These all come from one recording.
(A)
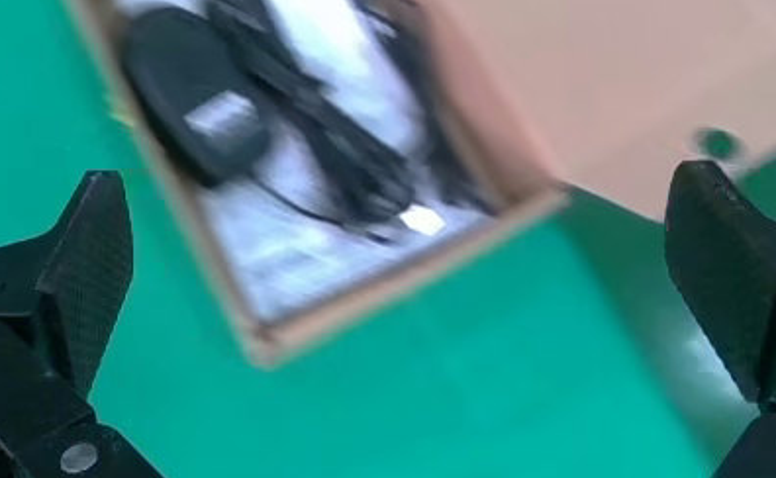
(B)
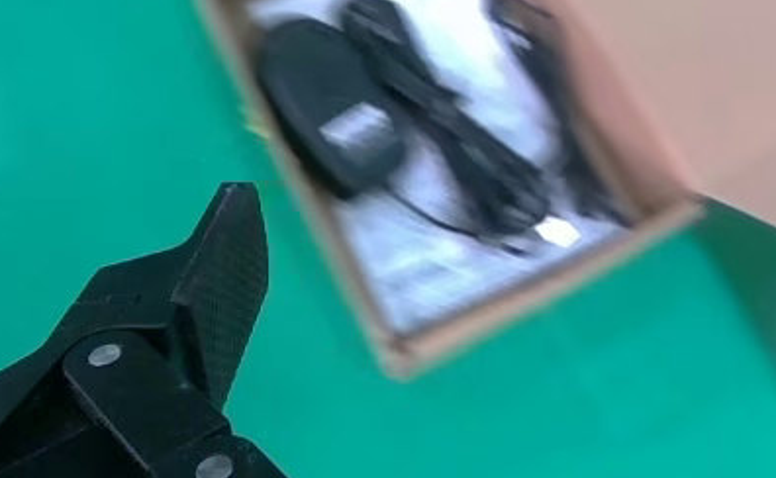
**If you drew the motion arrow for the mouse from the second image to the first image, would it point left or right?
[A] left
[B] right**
A

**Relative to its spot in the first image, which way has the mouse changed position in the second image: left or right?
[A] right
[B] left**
A

